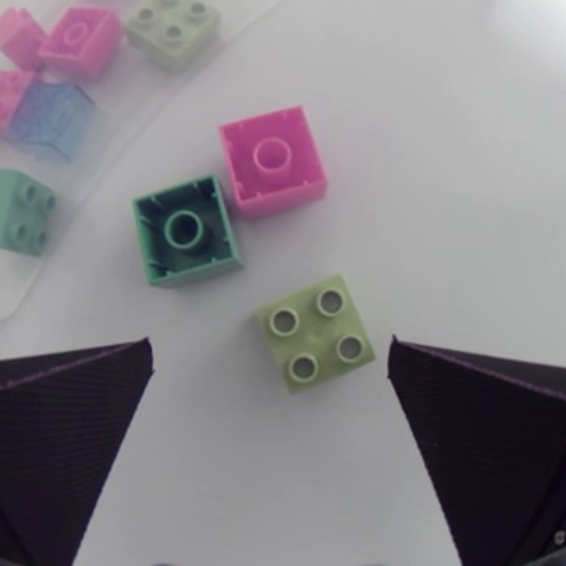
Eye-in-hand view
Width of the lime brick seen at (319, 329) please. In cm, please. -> 3
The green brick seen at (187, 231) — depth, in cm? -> 13
